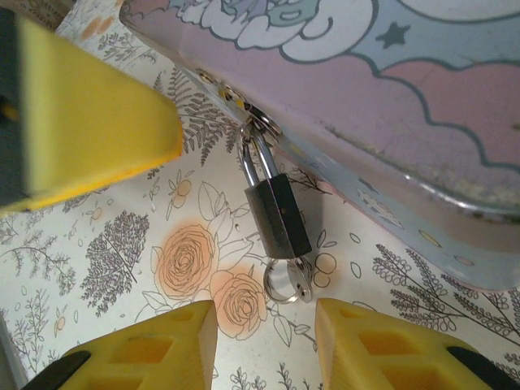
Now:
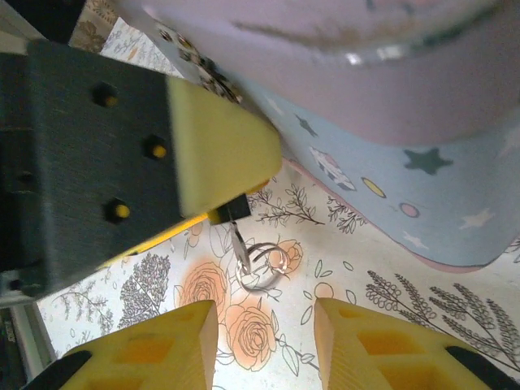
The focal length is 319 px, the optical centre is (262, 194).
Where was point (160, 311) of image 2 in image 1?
[133, 273]
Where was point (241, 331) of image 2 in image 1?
[228, 298]
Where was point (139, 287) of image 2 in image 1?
[110, 246]
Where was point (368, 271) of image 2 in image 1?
[377, 245]
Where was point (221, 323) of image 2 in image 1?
[205, 289]
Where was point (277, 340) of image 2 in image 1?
[268, 309]
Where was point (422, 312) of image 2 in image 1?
[432, 289]
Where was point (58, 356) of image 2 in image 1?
[6, 317]
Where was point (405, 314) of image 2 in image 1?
[413, 290]
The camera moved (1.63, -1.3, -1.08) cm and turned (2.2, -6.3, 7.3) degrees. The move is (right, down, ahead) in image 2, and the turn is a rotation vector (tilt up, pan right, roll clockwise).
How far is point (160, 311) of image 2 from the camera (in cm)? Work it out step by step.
Match in image 1: (133, 273)
Lens distortion: small
Without the rotation = (133, 273) rotated by (-2.2, 6.3, -7.3) degrees = (182, 296)
Disparity in x = 182 − 160 = 22 px
Pixels from centre = 182 − 262 = -80 px
Depth = (focal length × move right − pixels from centre × move ahead) ÷ disparity = (319 × 1.63 − (-80) × (-1.08)) ÷ 22 = (519.97 − 86.4) ÷ 22 = 433.57 ÷ 22 = 19.7 cm
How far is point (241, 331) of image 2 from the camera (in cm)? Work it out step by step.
Match in image 1: (228, 298)
Lens distortion: small
Without the rotation = (228, 298) rotated by (-2.2, 6.3, -7.3) degrees = (277, 313)
Disparity in x = 277 − 241 = 36 px
Pixels from centre = 277 − 262 = 15 px
Depth = (focal length × move right − pixels from centre × move ahead) ÷ disparity = (319 × 1.63 − 15 × (-1.08)) ÷ 36 = (519.97 − (-16.2)) ÷ 36 = 536.17 ÷ 36 = 14.9 cm
